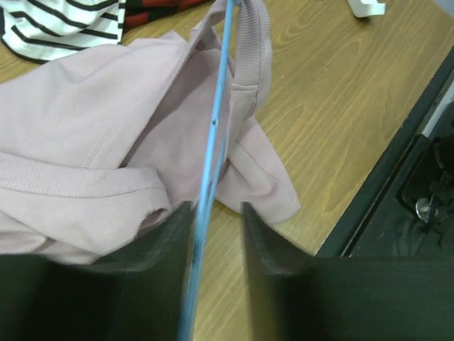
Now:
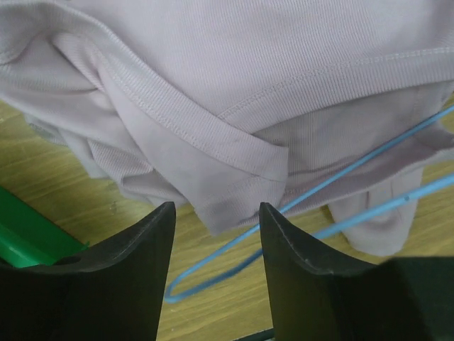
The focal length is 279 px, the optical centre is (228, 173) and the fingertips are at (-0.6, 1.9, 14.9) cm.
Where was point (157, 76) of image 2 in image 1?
[14, 157]
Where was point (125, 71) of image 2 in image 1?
out of view
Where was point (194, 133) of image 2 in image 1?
[66, 187]
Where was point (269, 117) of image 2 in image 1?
[120, 150]
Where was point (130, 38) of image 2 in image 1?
out of view
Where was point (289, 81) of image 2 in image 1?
[119, 121]
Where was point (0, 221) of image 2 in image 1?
out of view
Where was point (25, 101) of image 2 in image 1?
out of view
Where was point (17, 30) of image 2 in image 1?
out of view
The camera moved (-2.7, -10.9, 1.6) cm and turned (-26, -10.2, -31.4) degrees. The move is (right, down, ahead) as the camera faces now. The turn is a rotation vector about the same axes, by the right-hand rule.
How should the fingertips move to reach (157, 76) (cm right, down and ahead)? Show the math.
Match in image 1: (14, 157)
Lens distortion: small
Without the rotation = (14, 157) rotated by (26, 10.2, 31.4) degrees = (123, -84)
Shift in y = -84 - 76 = -160 px
Pixels from centre = -84 - 173 = -257 px
Depth = (focal length * move down - pixels from centre * move ahead) / shift = (279 * (-10.9) - (-257) * 1.6) / (-160) = (-3041.1 - (-411.2)) / (-160) = -2629.9 / (-160) = 16.4 cm
Right of the camera = (x - centre x) * depth / focal length = (157 - 228) * 16.4 / 279 = -4.2 cm
Down from the camera = (y - centre y) * depth / focal length = (76 - 173) * 16.4 / 279 = -5.7 cm
From the fingertips = (right, down, depth) - fingertips = (-4.2, -5.7, 16.4) - (-0.6, 1.9, 14.9) = (-3.6, -7.6, 1.5) cm
Between the fingers? no
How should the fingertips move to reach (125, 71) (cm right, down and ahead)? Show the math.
Match in image 1: out of view, so can't triangulate
Estimated depth ≈ 16.2 cm
Right of the camera = (x - centre x) * depth / focal length = (125 - 228) * 16.2 / 279 = -6.0 cm
Down from the camera = (y - centre y) * depth / focal length = (71 - 173) * 16.2 / 279 = -5.9 cm
From the fingertips = (right, down, depth) - fingertips = (-6.0, -5.9, 16.2) - (-0.6, 1.9, 14.9) = (-5.4, -7.8, 1.3) cm
Between the fingers? no
